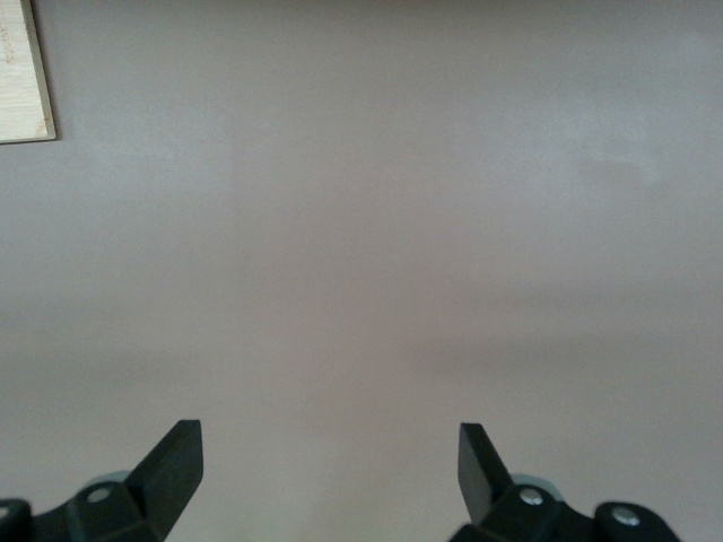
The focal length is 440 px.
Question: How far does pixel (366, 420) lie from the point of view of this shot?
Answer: 63.8 centimeters or so.

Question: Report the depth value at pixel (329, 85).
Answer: The camera is 55.7 centimeters from pixel (329, 85).

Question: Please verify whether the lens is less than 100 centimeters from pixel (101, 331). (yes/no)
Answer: Yes

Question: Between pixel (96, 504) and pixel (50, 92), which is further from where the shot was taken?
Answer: Pixel (50, 92) is the more distant one.

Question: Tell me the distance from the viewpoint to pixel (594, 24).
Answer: Close to 55.4 centimeters.

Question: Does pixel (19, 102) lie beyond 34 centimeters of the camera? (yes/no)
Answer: Yes

